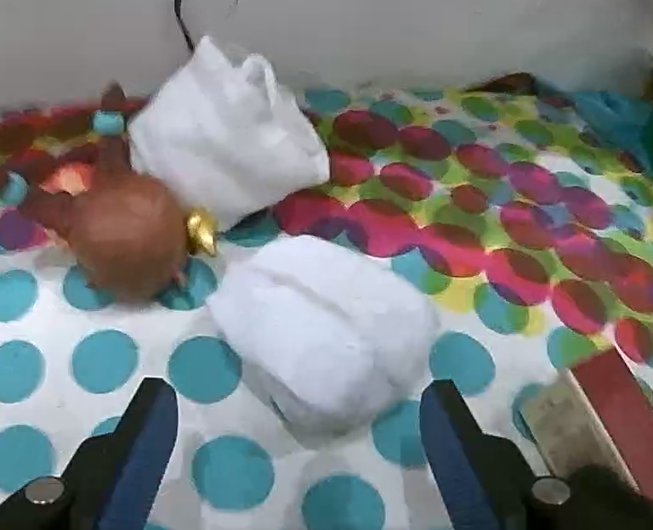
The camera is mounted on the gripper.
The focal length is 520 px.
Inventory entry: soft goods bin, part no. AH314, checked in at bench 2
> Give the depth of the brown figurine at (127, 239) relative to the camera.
roughly 157 mm
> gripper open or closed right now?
open
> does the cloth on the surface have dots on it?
yes, it does
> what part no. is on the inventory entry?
AH314
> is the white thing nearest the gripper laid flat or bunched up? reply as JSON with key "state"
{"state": "bunched up"}
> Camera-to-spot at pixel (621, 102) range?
roughly 301 mm
